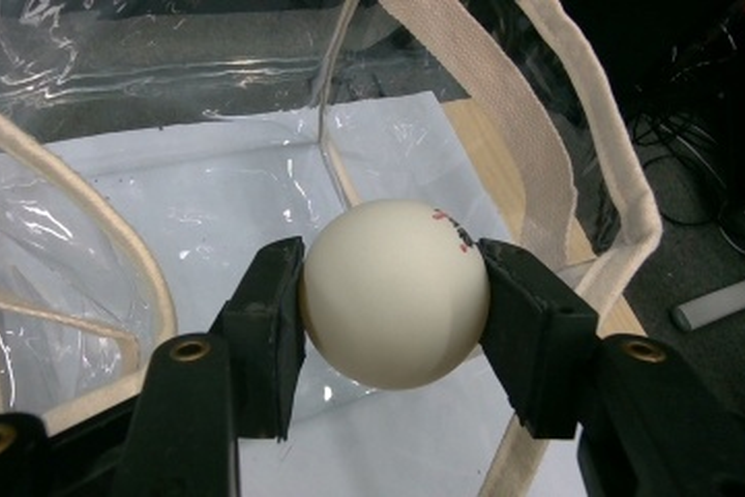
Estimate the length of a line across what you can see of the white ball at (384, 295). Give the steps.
Real size: about 3.5 cm
Edge pixels: (301, 295), (487, 295)
Size in pixels = 487 - 301 = 186 px
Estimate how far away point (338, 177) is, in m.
0.355
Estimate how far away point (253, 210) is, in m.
0.329
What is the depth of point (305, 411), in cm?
27.9
